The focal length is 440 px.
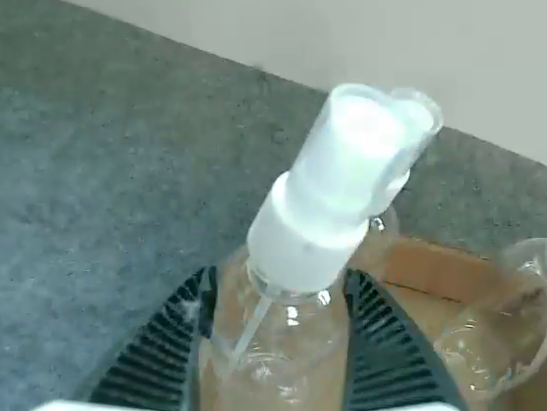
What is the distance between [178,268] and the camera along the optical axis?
257mm

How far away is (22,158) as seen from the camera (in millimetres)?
306

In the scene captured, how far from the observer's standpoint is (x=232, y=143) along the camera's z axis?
12.68 inches

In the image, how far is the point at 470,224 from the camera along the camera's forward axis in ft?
0.923

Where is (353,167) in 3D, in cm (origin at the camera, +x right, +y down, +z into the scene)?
(1.7, -0.8, 9.2)

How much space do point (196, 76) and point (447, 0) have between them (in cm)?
20.0

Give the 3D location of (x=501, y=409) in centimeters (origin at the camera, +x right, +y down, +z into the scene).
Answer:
(11.0, 9.9, 21.1)

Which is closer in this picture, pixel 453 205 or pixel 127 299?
pixel 127 299

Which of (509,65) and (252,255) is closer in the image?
(252,255)

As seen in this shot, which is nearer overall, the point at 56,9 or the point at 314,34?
the point at 314,34

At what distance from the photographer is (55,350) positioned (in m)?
0.226

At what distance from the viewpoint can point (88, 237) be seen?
0.268 meters

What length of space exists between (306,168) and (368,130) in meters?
0.017

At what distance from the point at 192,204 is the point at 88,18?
248 millimetres

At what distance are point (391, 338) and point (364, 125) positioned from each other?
1.79 inches

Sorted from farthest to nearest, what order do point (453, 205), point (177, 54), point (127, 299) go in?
1. point (177, 54)
2. point (453, 205)
3. point (127, 299)

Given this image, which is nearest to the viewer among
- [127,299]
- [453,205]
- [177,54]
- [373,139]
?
[373,139]

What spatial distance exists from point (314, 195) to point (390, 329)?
0.034m

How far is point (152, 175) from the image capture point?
30.0 cm

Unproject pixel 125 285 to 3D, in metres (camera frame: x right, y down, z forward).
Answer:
(-0.081, 0.044, 0.250)

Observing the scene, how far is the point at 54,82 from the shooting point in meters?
0.357

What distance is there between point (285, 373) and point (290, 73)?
28.7cm

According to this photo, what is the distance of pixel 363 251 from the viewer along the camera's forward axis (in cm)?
16.9
